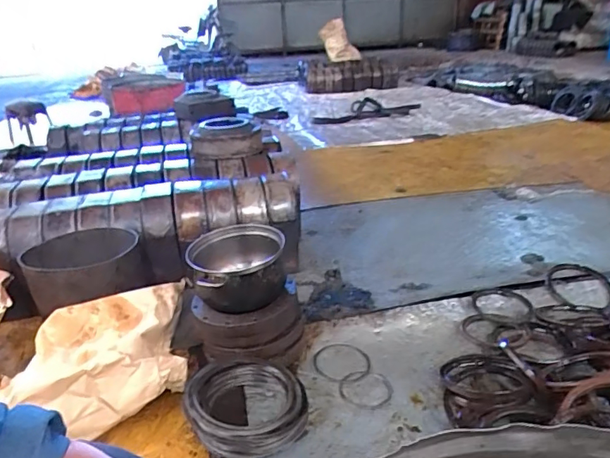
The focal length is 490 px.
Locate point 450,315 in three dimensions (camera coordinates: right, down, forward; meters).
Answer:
(0.373, 0.222, 1.256)

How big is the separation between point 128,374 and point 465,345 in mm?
762

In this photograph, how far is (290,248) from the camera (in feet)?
5.05

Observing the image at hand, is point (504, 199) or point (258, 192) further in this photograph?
point (504, 199)

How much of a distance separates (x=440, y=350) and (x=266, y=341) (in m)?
0.44

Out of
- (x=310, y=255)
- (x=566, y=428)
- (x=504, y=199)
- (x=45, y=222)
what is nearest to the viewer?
(x=566, y=428)

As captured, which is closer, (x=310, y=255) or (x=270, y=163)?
(x=310, y=255)

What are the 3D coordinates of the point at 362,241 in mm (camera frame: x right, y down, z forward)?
(198, 42, 1693)

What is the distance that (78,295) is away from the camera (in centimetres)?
112.0

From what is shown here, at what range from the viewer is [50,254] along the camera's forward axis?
3.993ft

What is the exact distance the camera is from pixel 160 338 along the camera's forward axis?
3.639 ft

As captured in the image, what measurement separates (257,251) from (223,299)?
17.6 cm

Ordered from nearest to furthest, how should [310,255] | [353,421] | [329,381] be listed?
1. [353,421]
2. [329,381]
3. [310,255]

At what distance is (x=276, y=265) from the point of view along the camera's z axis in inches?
41.26

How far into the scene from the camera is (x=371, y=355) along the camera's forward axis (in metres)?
1.13

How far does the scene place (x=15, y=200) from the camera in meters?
1.61

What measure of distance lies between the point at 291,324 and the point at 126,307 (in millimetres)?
365

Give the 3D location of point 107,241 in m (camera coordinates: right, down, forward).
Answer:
(-0.517, 0.031, 1.266)

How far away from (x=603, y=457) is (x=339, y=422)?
532mm

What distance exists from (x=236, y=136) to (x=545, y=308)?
45.33 inches

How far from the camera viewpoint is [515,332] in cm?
120.6

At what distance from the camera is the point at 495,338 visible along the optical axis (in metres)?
1.21

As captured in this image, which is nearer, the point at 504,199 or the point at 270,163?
the point at 270,163
